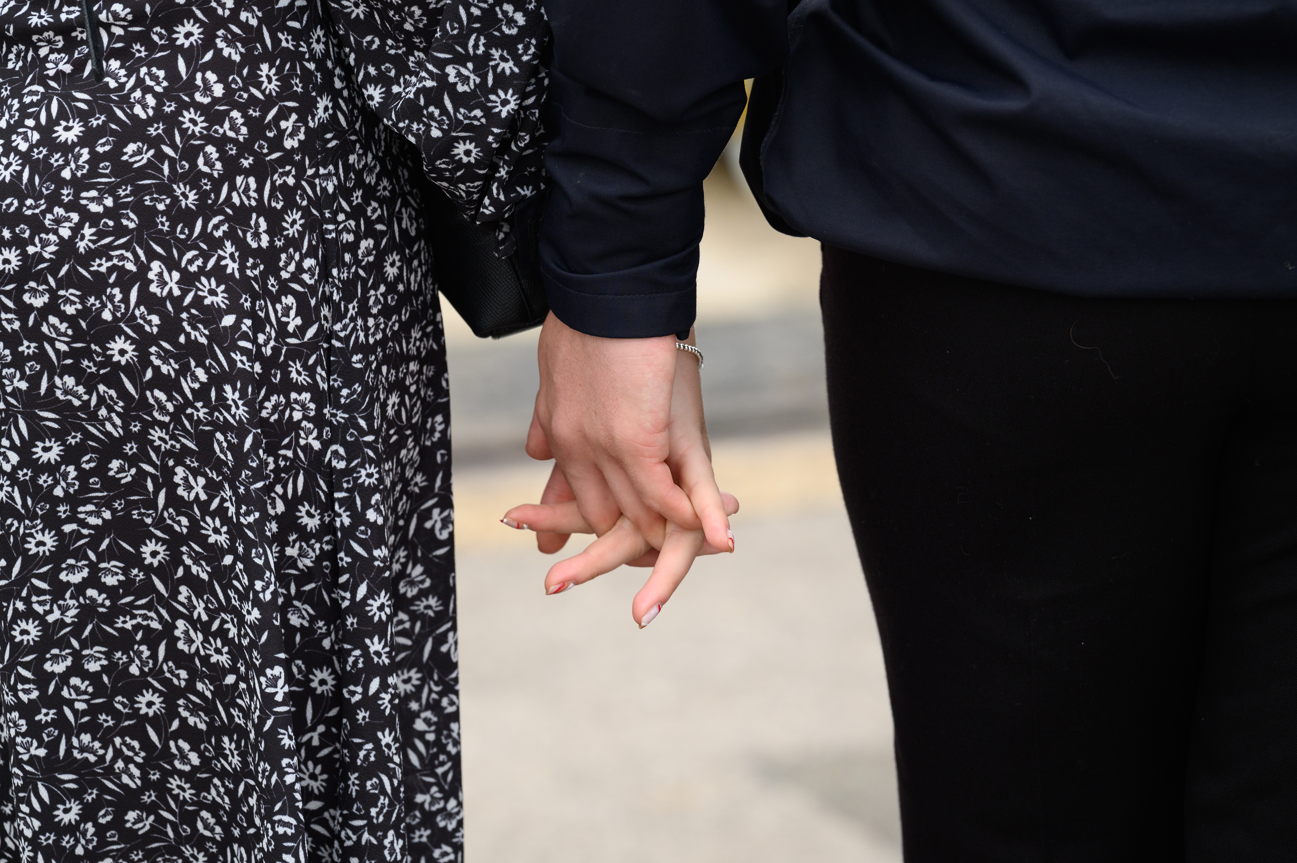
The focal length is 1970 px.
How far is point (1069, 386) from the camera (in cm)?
114.2
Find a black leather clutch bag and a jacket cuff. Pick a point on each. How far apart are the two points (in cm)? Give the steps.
Black leather clutch bag: at (485, 271), depth ~ 135.1 cm
Jacket cuff: at (626, 297), depth ~ 120.8 cm
Gap across the image ~ 10.2 cm
Depth gap = 135.1 - 120.8 = 14.3 cm
Total distance = sqrt(gap across the image**2 + depth gap**2) = sqrt(10.2**2 + 14.3**2) = 17.6 cm
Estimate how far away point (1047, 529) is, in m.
1.198
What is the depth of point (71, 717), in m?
1.343
